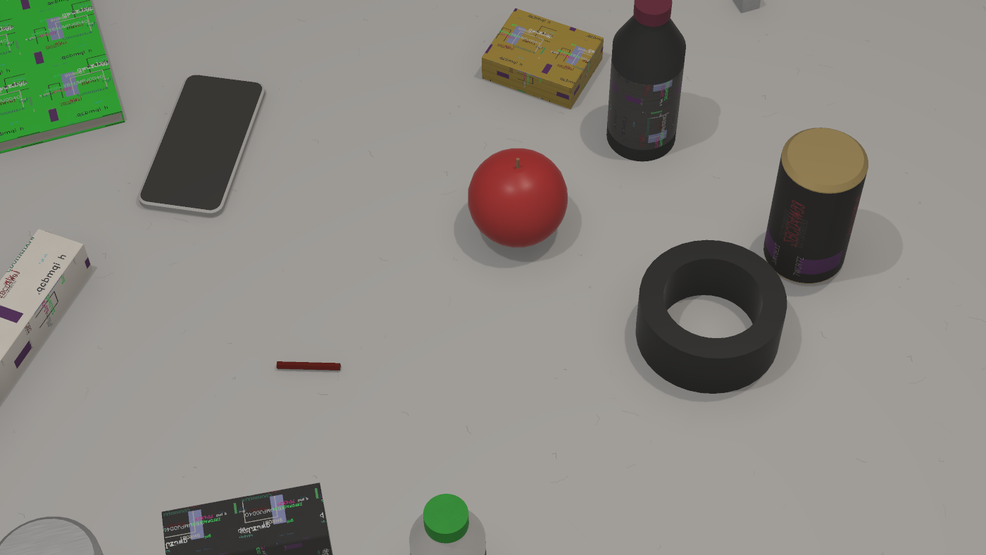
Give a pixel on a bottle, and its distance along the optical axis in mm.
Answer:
(646, 83), 1352 mm

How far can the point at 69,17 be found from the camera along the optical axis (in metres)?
1.521

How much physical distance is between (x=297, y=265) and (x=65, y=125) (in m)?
0.254

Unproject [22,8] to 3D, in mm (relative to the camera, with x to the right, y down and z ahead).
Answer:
(-432, -247, 1530)

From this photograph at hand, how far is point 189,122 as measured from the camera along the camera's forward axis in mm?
1450

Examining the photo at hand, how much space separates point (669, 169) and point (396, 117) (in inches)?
9.56

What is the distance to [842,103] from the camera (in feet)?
4.814

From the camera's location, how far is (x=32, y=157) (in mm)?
1438

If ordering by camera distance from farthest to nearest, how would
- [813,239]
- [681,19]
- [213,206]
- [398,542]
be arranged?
[681,19], [213,206], [813,239], [398,542]

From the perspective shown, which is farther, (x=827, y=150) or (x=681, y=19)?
(x=681, y=19)

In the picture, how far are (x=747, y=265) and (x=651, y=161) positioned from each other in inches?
6.68

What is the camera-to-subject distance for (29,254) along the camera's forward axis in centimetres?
132.7

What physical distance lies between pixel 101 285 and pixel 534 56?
0.423 m

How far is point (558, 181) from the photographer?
1335mm

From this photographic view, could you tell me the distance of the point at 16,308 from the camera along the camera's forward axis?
129.5 centimetres

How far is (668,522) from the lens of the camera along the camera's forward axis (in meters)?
1.218

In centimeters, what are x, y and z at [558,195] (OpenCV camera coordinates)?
(5.3, -6.6, 133.2)

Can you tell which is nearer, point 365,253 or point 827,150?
point 827,150
